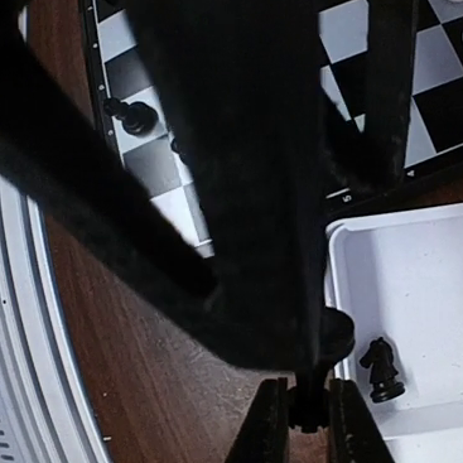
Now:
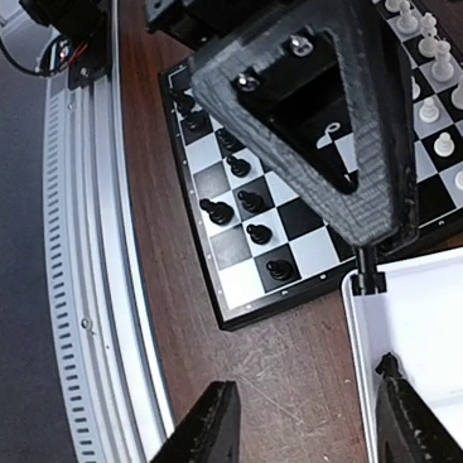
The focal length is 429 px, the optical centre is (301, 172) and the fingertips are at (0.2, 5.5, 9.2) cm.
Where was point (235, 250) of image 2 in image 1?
[160, 174]
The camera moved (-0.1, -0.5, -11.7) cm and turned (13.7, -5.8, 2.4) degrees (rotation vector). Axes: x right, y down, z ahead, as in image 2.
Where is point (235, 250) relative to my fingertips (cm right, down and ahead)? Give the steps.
Match in image 1: (160, 174)
Lens distortion: small
Corrected for the turn = (160, 174) rotated by (-13.7, 5.8, -2.4) degrees = (206, 282)
Shift in y = 282 - 250 = 32 px
Pixels from centre = 282 - 172 = 110 px
Depth = (focal length * move down - pixels from centre * move ahead) / shift = (429 * (-0.5) - 110 * (-11.7)) / 32 = (-214.5 - (-1287)) / 32 = 1072.5 / 32 = 33.5 cm
Right of the camera ≈ -5.3 cm
Down from the camera ≈ 6.2 cm
From the fingertips = (right, down, depth) - fingertips = (-5.3, 6.2, 33.5) - (0.2, 5.5, 9.2) = (-5.5, 0.7, 24.3) cm
Would closing now pinch that exact spot? no
